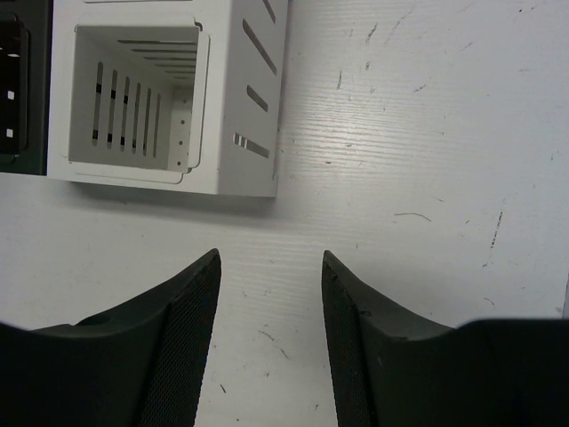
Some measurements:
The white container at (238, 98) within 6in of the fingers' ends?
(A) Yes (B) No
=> (A) Yes
